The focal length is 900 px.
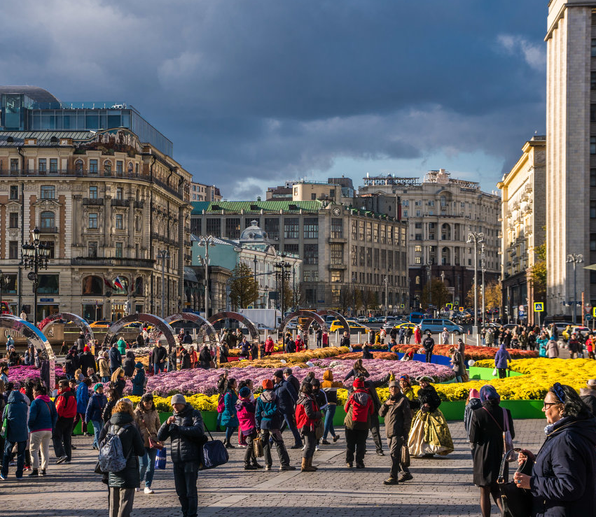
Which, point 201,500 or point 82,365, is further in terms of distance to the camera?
point 82,365

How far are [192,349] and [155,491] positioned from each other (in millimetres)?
22698

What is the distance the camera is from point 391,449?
14399 millimetres

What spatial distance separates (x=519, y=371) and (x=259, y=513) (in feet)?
77.8

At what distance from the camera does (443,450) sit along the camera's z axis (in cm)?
1663

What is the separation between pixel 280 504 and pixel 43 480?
16.2 ft

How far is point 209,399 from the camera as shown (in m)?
22.9

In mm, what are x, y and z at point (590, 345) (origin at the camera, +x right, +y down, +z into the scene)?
(14765, 4380, 45602)

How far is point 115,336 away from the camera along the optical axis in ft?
147

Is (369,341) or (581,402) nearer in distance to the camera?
(581,402)

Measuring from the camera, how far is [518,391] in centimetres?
2365

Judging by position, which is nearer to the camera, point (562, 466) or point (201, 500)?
point (562, 466)

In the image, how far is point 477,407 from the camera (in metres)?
11.8

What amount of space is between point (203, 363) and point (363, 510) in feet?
71.6

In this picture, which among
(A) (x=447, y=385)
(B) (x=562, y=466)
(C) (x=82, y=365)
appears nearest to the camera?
(B) (x=562, y=466)

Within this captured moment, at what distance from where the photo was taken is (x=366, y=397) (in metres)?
16.0

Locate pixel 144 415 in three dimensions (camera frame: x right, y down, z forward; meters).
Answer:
(-2.41, 2.47, 14.20)

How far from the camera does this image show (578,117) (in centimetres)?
7614

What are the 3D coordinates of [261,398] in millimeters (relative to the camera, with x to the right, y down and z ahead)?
(-652, 2509, 16215)

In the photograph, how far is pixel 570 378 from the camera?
1026 inches

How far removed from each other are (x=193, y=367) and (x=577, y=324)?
45.4 metres

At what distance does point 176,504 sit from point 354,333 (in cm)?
6550

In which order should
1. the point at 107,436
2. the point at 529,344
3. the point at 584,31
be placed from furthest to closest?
the point at 584,31, the point at 529,344, the point at 107,436
